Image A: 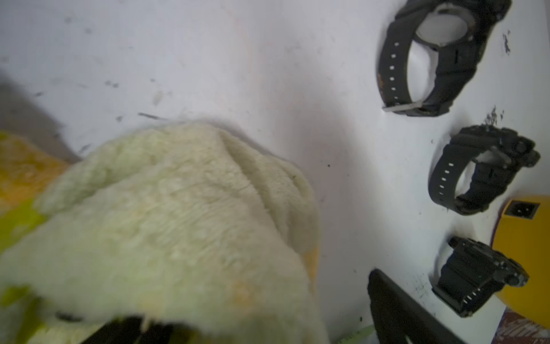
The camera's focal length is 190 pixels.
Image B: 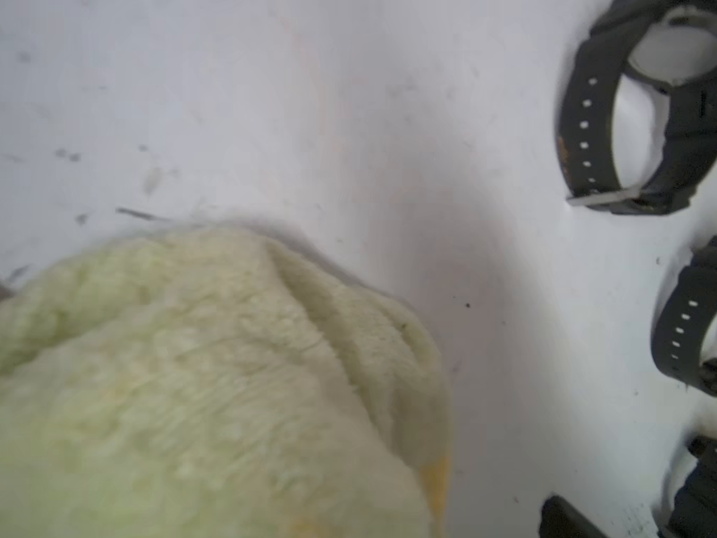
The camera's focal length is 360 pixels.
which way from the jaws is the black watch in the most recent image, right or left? Right.
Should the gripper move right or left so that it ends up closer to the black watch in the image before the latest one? Right.
